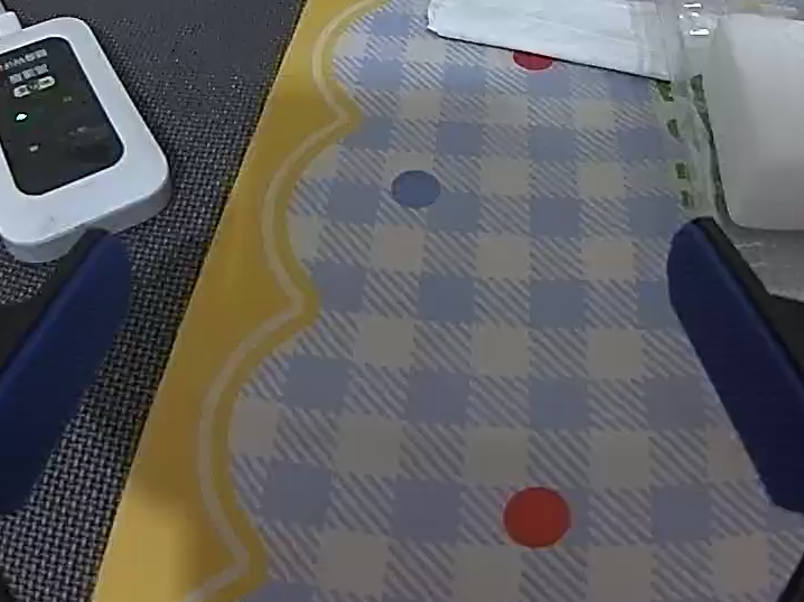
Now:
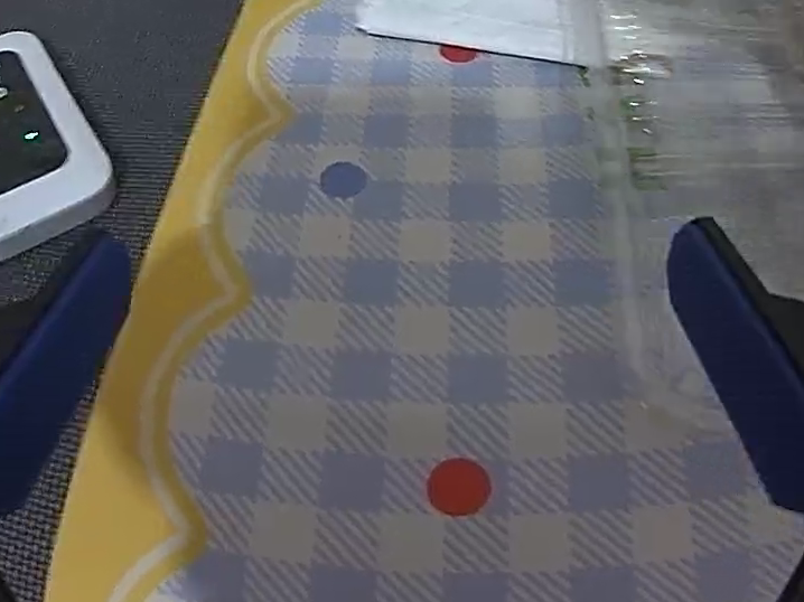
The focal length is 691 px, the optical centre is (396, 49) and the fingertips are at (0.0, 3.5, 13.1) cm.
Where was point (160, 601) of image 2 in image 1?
out of view
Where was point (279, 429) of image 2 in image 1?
[349, 452]
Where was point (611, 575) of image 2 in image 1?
out of view
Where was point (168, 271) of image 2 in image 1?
[229, 279]
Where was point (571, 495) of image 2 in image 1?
[653, 526]
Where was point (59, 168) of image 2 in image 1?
[113, 165]
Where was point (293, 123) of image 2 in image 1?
[362, 127]
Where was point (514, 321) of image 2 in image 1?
[595, 343]
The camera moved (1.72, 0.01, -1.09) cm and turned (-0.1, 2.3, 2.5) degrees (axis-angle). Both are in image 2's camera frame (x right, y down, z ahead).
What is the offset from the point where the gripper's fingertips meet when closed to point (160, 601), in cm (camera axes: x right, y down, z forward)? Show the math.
Match in image 1: out of view, so can't triangulate
Depth by eye ~ 11.7 cm
Right of the camera ~ -5.6 cm
Down from the camera ~ 13.1 cm
From the fingertips = (right, down, depth) - fingertips = (-5.6, 13.1, 11.7) - (0.0, 3.5, 13.1) = (-5.6, 9.6, -1.4) cm
If I closed now, would that point be between the fingertips? no
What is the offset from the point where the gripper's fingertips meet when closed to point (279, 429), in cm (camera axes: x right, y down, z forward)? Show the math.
Match in image 1: (349, 452)
Lens distortion: too large to triangulate
Depth by eye ~ 15.6 cm
Right of the camera ~ -3.0 cm
Down from the camera ~ 9.7 cm
From the fingertips = (right, down, depth) - fingertips = (-3.0, 9.7, 15.6) - (0.0, 3.5, 13.1) = (-3.0, 6.2, 2.5) cm
If I closed now, would that point be between the fingertips? no
